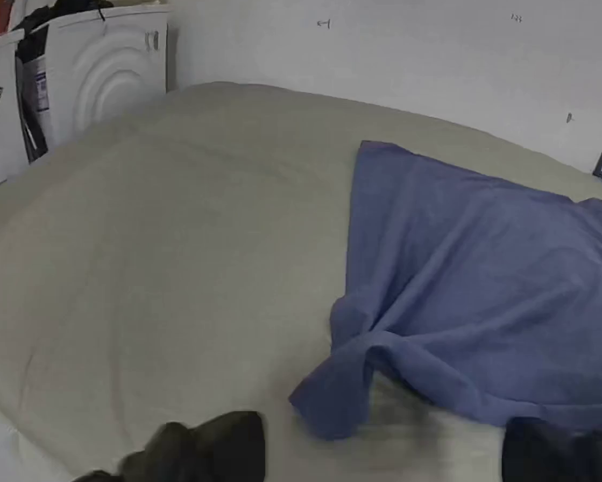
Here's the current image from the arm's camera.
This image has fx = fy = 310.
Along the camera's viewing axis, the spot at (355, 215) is 33.9 cm out.
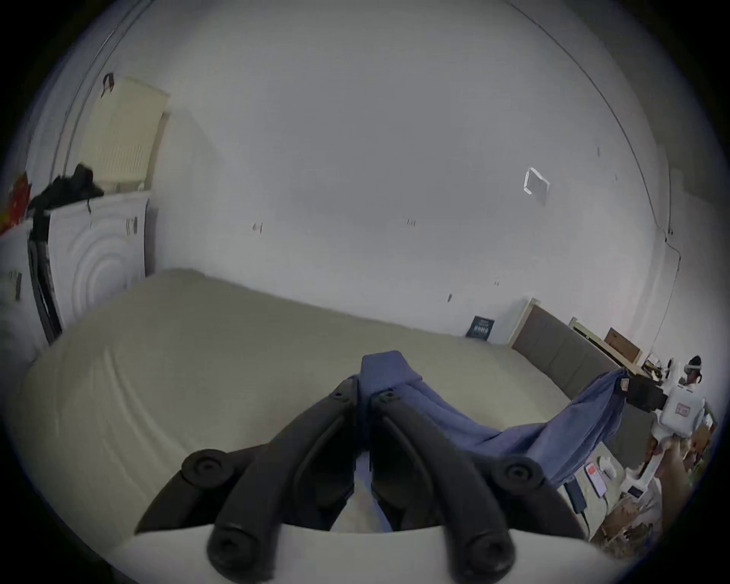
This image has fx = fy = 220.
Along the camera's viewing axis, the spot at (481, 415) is 55.0 cm out.
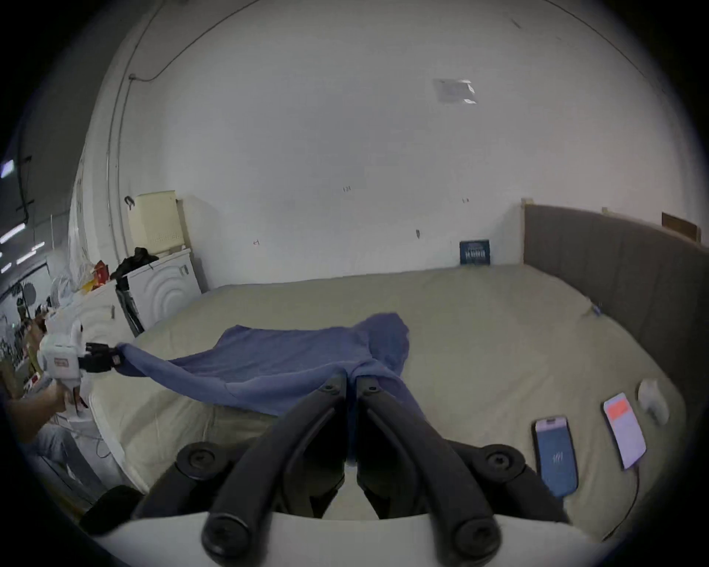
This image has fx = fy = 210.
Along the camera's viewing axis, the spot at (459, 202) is 94.2 cm out.
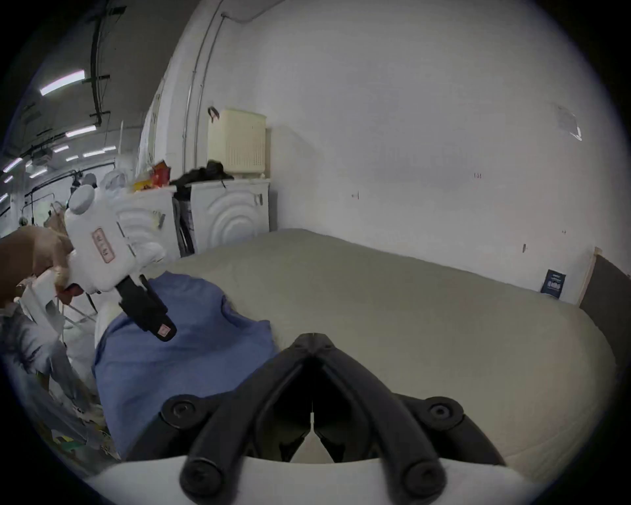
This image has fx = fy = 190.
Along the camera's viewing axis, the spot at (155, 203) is 64.0 cm out.
